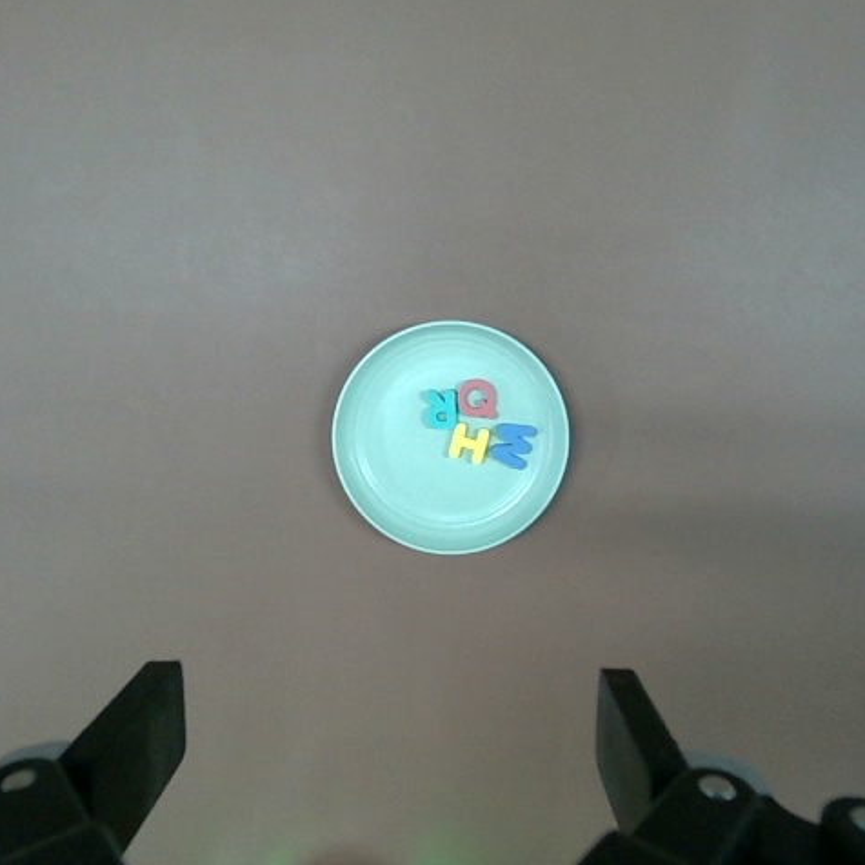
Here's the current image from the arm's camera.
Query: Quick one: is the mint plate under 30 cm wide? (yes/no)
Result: Yes
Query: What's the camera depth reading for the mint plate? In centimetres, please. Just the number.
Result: 61.9
